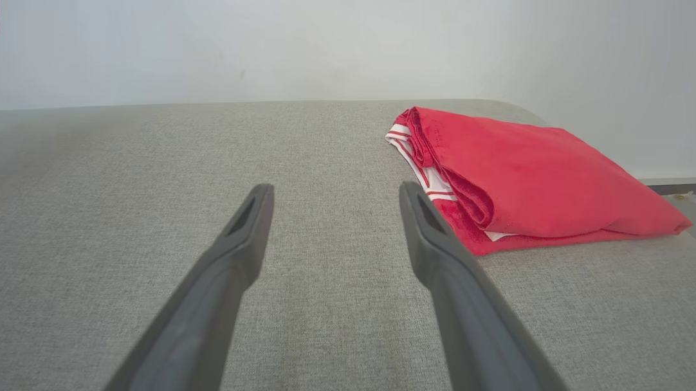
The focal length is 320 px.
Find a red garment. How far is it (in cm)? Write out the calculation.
Position in the image: (525, 190)
Edges: (417, 176), (684, 217)
Span in pixels = sqrt((684 - 417)^2 + (217 - 176)^2) = 270 px
Real span ≈ 22.0 cm
Depth = focal length * real span / span in pixels = 320 * 22.0 / 270 = 26.1 cm
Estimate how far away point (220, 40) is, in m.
0.56
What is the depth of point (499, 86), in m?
0.64
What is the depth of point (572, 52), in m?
0.61
